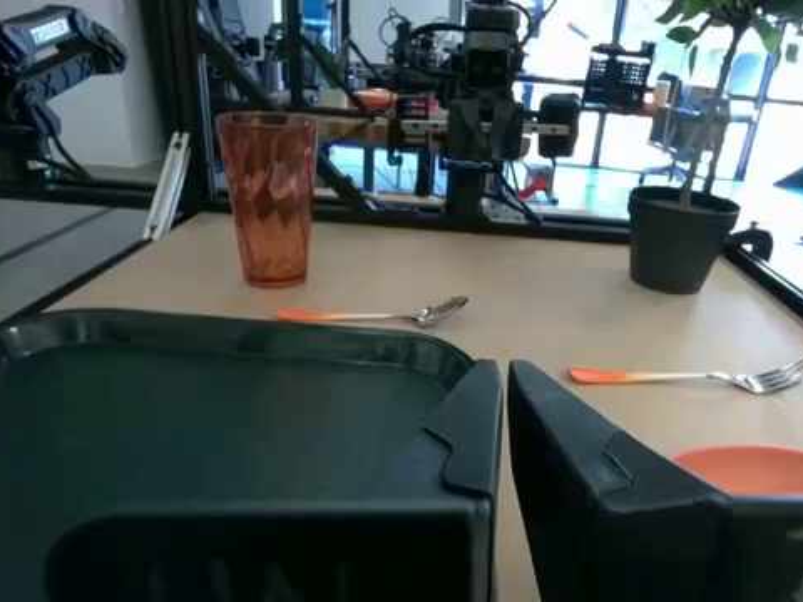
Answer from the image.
Is a leftward sweep from the image centre the one that risks meeting the cup? yes
Annotating this image, I draw a line starting at the gripper and ending at the cup. Does it head right or left? left
